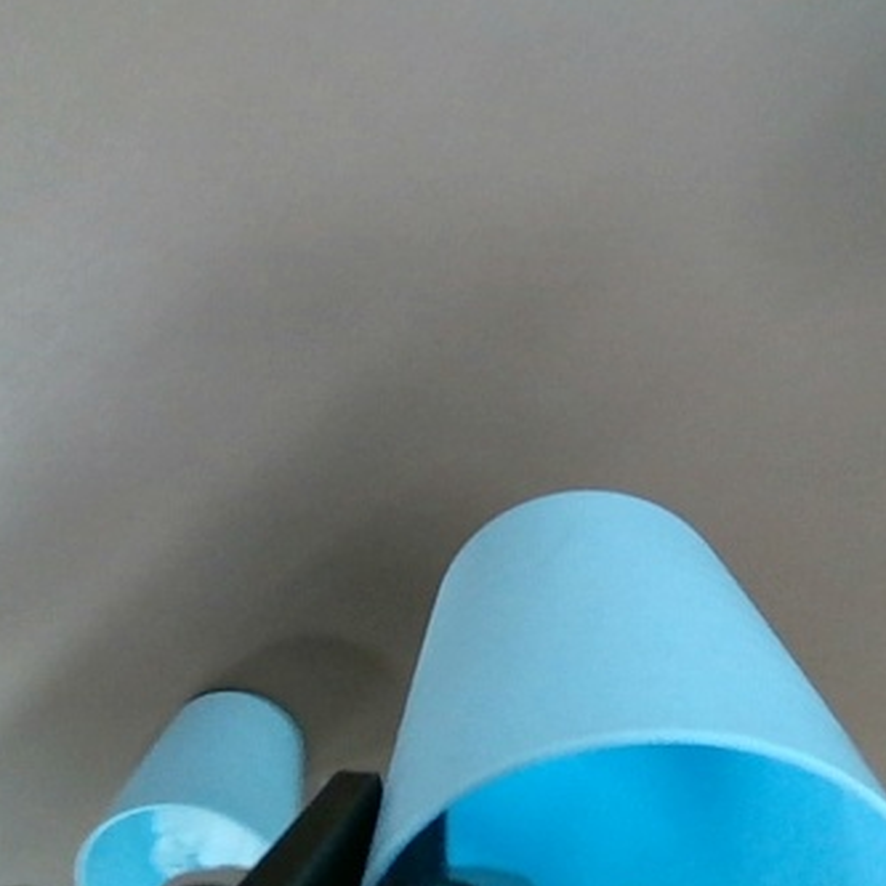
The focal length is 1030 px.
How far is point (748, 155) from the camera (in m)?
0.333
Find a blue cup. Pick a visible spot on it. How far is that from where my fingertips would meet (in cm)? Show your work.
Where the fingertips would meet: pixel (377, 815), depth ≈ 16.4 cm
Blue cup: pixel (655, 796), depth ≈ 19.2 cm
Forward = object depth − fingertip depth = 19.2 − 16.4 = 2.8 cm
Right of the fingertips ≈ 5.0 cm
Down from the fingertips ≈ 0.7 cm
Straight-line distance = √(forward² + right² + down²) = √(2.8² + 5.0² + 0.7²) = 5.8 cm
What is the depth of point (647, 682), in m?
0.130
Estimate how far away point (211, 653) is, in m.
0.416
